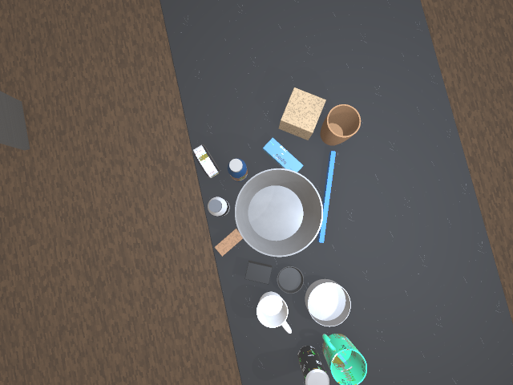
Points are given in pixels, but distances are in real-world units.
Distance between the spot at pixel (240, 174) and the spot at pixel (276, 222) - 178 mm
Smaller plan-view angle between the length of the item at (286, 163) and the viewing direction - 46 degrees
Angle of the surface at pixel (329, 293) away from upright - 90 degrees
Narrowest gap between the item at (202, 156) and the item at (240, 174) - 24 mm
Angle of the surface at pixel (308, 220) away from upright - 13 degrees
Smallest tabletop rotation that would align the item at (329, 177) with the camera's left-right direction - 81 degrees
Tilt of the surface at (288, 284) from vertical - 90 degrees
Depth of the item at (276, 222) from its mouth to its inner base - 124 mm
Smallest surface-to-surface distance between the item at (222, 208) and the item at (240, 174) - 58 mm
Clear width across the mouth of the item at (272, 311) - 72 mm
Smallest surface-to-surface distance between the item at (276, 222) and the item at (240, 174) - 26 mm
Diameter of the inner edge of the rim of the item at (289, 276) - 67 mm
